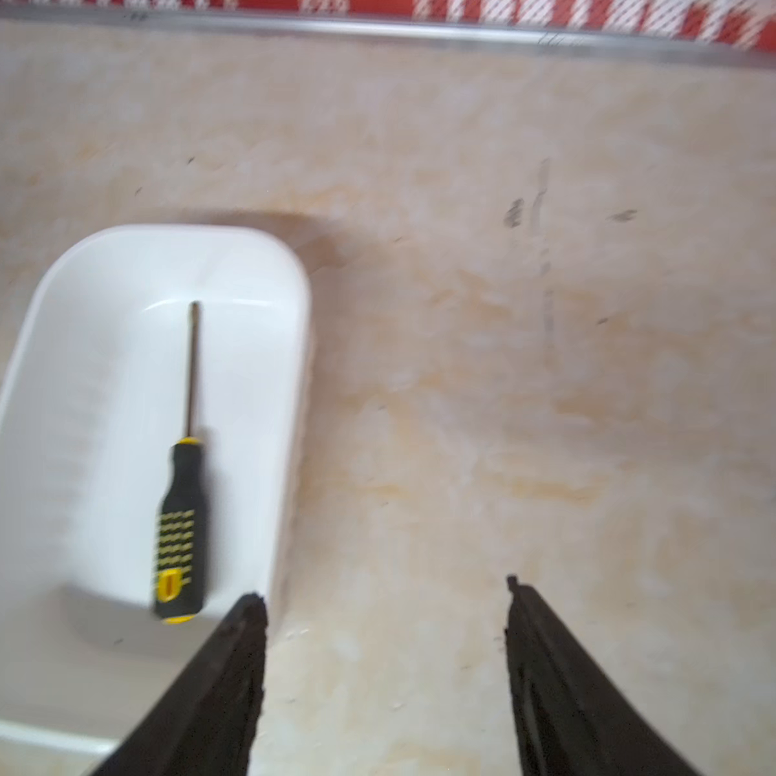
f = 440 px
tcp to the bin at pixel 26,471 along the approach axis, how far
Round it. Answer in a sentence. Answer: For the fingertips to be even with the bin at pixel 26,471, the arm must advance 13 centimeters.
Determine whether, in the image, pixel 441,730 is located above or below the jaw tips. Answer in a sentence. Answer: Pixel 441,730 appears below the jaw tips in the image.
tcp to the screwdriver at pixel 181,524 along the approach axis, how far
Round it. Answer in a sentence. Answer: For the fingertips to be even with the screwdriver at pixel 181,524, the arm must advance 13 centimeters.
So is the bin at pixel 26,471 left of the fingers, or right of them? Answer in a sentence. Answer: In this image, the bin at pixel 26,471 sits on the gripper's left.
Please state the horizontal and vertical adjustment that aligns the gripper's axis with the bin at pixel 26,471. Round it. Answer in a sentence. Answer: The alignment correction needed for the bin at pixel 26,471 in the end effector's frame is 20 centimeters left and 6 centimeters down.
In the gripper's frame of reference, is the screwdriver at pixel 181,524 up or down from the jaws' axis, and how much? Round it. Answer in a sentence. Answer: For the arm to point straight at the screwdriver at pixel 181,524, its up/down shift in the gripper frame is 9 centimeters down.
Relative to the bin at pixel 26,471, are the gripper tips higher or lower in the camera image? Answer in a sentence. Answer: In the camera image, the gripper tips appear lower than the bin at pixel 26,471.
